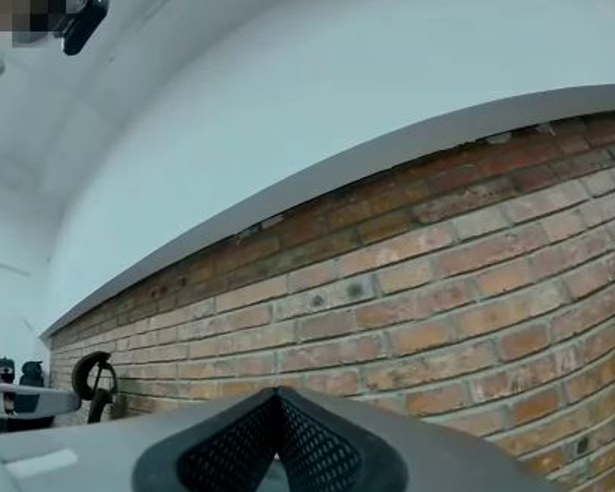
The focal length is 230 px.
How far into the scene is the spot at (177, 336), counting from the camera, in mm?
It's 603 mm away.

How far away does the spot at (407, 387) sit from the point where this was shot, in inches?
13.5 in, roughly.

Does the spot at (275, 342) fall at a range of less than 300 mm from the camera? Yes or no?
no

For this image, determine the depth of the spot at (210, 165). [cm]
60.0 cm or so.

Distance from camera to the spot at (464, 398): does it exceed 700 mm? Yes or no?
no

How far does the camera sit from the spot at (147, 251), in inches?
It's 23.3 in away.

